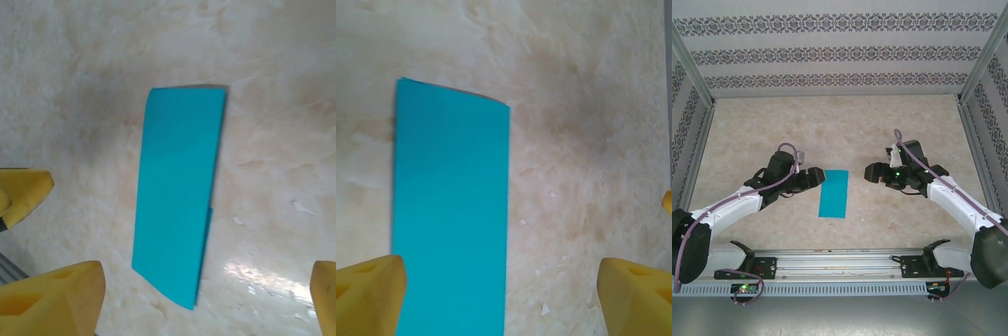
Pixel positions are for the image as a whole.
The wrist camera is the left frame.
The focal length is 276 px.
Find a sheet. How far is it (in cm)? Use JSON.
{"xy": [179, 197], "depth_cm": 25.9}
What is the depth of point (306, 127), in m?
0.19
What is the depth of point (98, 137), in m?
0.34
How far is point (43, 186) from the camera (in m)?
0.25
